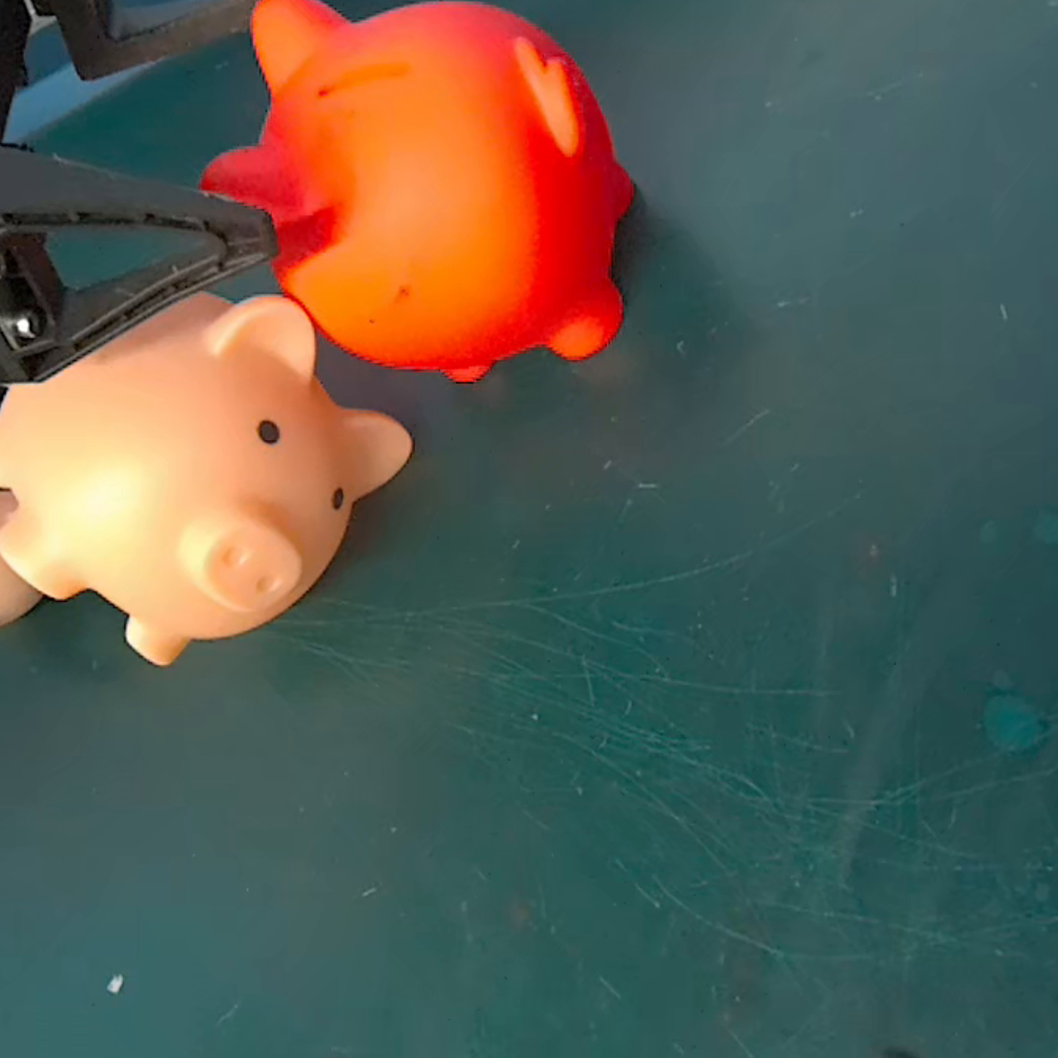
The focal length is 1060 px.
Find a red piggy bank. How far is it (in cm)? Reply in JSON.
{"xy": [437, 176], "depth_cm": 30.9}
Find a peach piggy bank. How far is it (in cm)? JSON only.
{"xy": [186, 470], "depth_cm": 32.4}
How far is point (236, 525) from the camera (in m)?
0.326
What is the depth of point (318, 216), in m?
0.319
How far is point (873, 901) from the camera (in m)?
0.252
